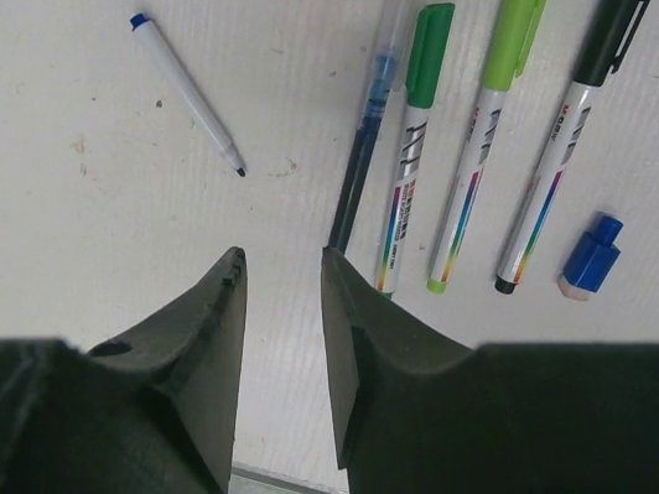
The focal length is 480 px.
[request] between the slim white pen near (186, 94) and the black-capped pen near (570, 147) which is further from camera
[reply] The slim white pen
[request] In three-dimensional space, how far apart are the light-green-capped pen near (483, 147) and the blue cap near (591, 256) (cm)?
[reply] Approx. 6.9 cm
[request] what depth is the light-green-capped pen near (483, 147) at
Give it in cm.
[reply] Approx. 20.4 cm
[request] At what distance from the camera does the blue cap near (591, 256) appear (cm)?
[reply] Approx. 21.0 cm
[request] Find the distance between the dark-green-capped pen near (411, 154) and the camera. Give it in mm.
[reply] Approx. 211 mm
